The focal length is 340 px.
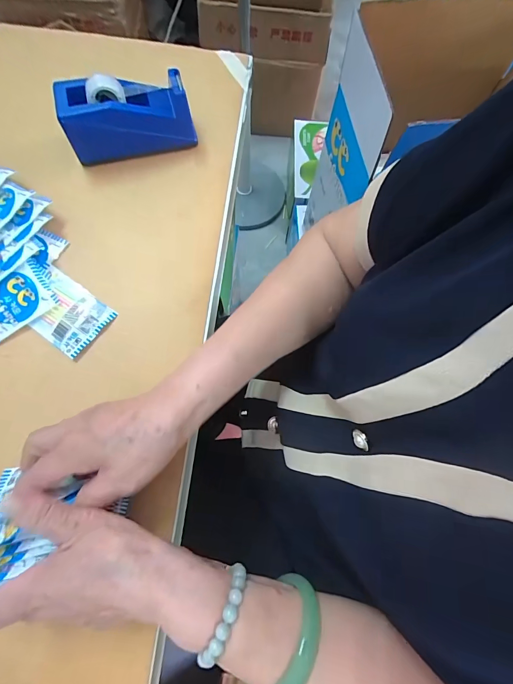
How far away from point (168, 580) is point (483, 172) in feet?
0.989

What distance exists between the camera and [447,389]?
0.185 metres

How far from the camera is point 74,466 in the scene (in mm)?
242

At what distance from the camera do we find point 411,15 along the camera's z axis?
495 mm

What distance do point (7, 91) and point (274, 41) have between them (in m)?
0.779

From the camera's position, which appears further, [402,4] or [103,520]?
[402,4]

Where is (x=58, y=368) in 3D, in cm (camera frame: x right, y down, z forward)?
(-20.3, 2.7, 35.1)

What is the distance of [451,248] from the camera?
0.641 feet

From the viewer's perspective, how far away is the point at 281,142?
1.283 m

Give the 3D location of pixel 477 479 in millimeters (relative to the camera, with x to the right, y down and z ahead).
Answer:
(114, 71, 176)

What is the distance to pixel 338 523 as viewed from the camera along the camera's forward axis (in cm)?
26.5

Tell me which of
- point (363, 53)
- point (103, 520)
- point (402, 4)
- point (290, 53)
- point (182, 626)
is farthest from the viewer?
point (290, 53)

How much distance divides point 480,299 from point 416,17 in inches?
22.33

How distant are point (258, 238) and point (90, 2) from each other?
0.755 metres

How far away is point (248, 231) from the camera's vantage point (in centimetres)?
113.2

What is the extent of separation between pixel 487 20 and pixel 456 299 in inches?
24.24

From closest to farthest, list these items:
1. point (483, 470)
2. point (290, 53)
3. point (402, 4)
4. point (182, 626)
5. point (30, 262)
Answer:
1. point (483, 470)
2. point (182, 626)
3. point (30, 262)
4. point (402, 4)
5. point (290, 53)

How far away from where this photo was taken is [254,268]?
1119 millimetres

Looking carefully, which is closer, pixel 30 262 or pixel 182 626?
pixel 182 626

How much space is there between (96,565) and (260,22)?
1.296m

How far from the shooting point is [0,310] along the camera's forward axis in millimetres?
355

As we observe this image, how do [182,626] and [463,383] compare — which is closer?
[463,383]

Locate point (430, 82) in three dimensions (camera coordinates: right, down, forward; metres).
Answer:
(0.300, -0.449, 0.590)
